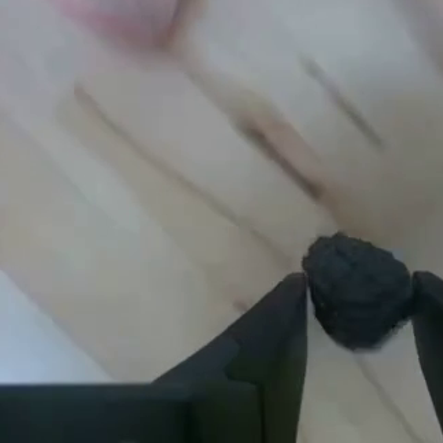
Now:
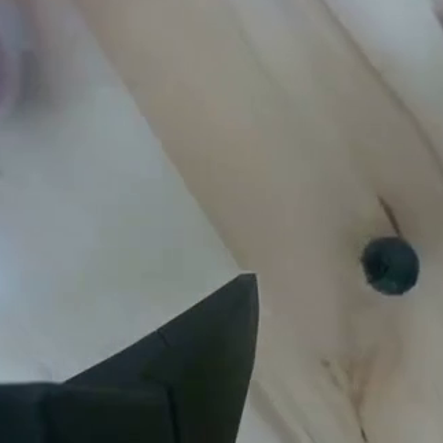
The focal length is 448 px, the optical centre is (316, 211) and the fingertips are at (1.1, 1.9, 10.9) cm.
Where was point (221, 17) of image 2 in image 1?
[48, 174]
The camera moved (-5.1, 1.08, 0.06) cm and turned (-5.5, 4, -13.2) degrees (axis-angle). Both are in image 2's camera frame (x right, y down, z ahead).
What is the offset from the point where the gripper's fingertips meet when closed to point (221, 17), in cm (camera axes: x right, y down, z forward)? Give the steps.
Match in image 1: (48, 174)
Lens distortion: small
Corrected for the turn = (48, 174) rotated by (5.5, -4, 13.2) degrees = (20, 59)
Shift in x = 20 - 221 = -201 px
Pixels from centre = 20 - 316 = -296 px
Depth = (focal length * move right - pixels from centre * move ahead) / shift = (448 * (-5.1) - (-296) * 0.06) / (-201) = (-2284.8 - (-17.76)) / (-201) = -2267.04 / (-201) = 11.3 cm
Right of the camera = (x - centre x) * depth / focal length = (221 - 316) * 11.3 / 448 = -2.4 cm
Down from the camera = (y - centre y) * depth / focal length = (17 - 211) * 11.3 / 448 = -4.9 cm
From the fingertips = (right, down, depth) - fingertips = (-2.4, -4.9, 11.3) - (1.1, 1.9, 10.9) = (-3.5, -6.8, 0.4) cm
Between the fingers? no
